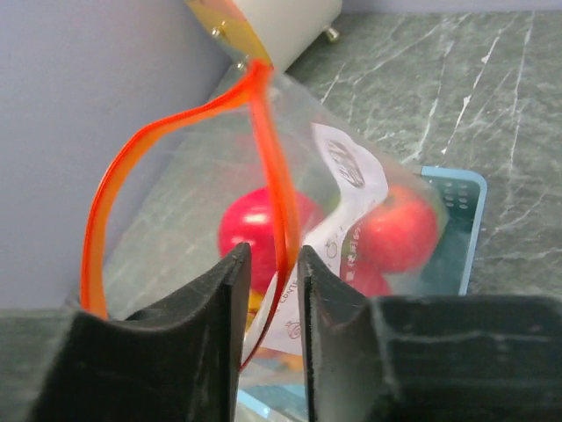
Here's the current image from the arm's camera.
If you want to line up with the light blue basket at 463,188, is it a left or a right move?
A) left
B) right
B
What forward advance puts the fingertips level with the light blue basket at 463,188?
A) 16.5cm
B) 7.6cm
A
